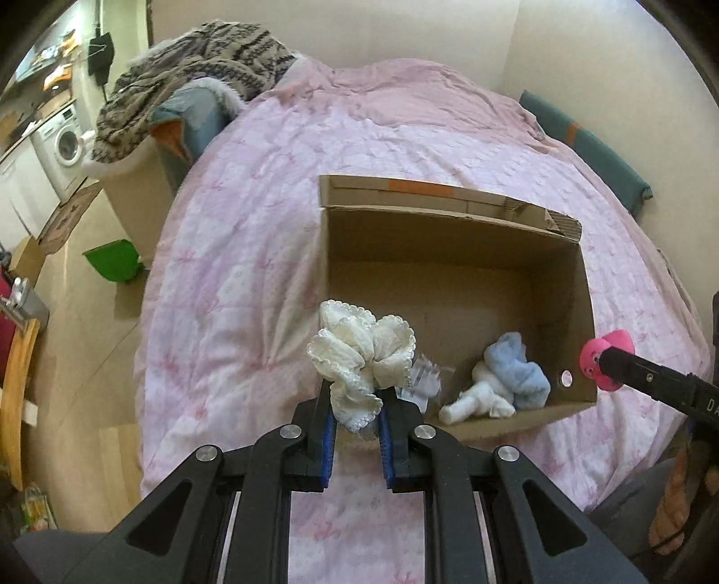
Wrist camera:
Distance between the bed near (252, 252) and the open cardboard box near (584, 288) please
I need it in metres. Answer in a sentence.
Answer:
The actual distance between the bed near (252, 252) and the open cardboard box near (584, 288) is close to 0.409 metres.
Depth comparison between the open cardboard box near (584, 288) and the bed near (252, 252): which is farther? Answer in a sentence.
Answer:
Comparing how far the open cardboard box near (584, 288) and the bed near (252, 252) are from the camera, the farther is the bed.
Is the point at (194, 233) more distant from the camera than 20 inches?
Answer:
no
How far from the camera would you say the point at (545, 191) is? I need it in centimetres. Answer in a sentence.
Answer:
The z-distance from the camera to the point at (545, 191) is 59.2 centimetres.
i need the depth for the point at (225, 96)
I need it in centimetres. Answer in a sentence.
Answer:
Along the camera's viewing axis, the point at (225, 96) is 41.6 centimetres out.
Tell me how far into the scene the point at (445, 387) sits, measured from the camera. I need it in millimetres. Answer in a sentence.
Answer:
The estimated depth of the point at (445, 387) from the camera is 279 millimetres.
